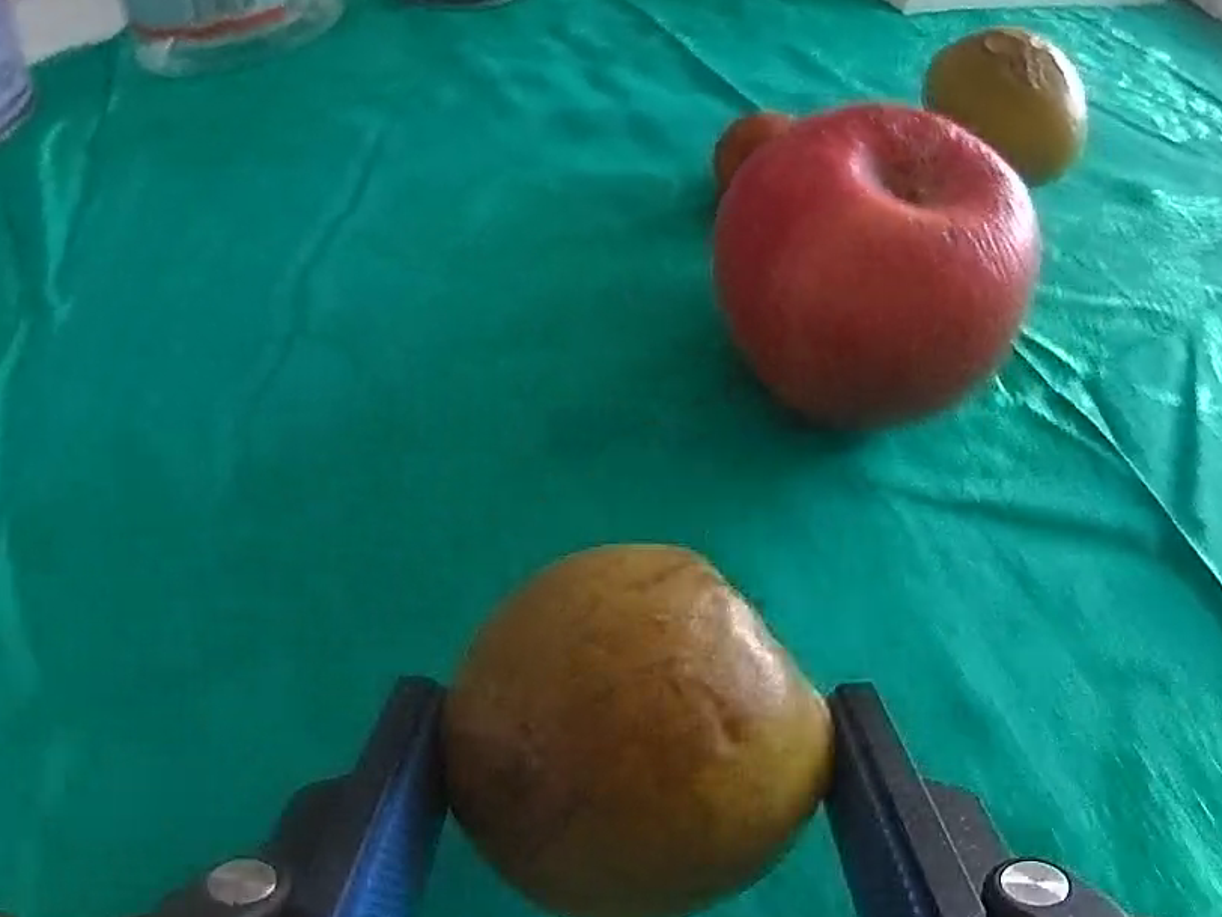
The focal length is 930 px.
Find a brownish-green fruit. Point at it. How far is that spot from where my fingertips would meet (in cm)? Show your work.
Where the fingertips would meet: at (630, 707), depth ≈ 13.1 cm
Brownish-green fruit: at (638, 747), depth ≈ 9.2 cm
Forward = object depth - fingertip depth = 9.2 - 13.1 = -3.9 cm
Right of the fingertips ≈ 0.1 cm
Down from the fingertips ≈ -0.6 cm
Distance = √(forward² + right² + down²) = √((-3.9)² + 0.1² + (-0.6)²) = 3.9 cm
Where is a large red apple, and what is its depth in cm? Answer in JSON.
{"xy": [872, 244], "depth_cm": 15.7}
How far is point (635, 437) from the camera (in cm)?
19.2
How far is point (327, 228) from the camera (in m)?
0.235
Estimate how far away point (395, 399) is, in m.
0.196
